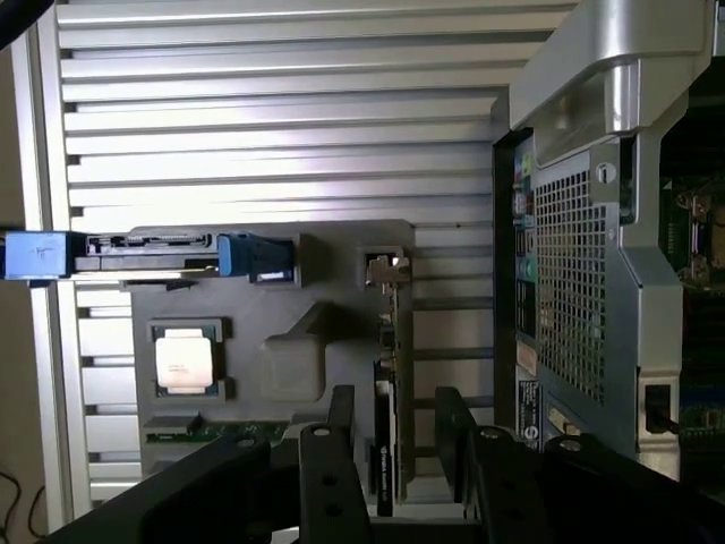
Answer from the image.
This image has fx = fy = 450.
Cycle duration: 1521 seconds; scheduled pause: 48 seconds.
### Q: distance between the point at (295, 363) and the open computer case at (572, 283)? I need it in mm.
149

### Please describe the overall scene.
Several computer components rest in a grey fixture on a slatted metal surface. A metal computer chassis with a perforated panel stands on the right, and dark gripper fingers extend into view from the bottom edge.

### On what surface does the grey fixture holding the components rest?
The grey fixture rests on a slatted metal surface.

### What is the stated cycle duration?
The stated cycle duration is 1521 seconds.

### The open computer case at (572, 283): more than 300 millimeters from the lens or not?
no

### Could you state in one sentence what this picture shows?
The picture shows a robotic gripper above a workstation where computer parts are laid out beside an open metal chassis.

